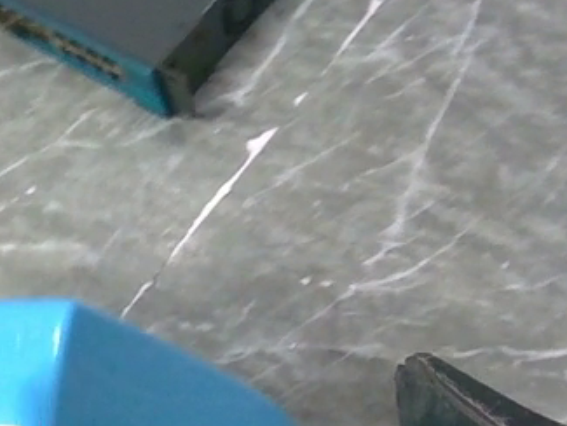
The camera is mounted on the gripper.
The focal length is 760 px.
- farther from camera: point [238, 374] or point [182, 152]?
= point [182, 152]
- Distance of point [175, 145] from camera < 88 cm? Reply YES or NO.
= YES
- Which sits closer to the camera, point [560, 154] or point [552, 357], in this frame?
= point [552, 357]
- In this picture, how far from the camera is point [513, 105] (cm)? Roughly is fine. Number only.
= 43
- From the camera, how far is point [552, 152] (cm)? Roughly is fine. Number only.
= 41
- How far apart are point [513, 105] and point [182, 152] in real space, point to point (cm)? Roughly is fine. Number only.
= 18
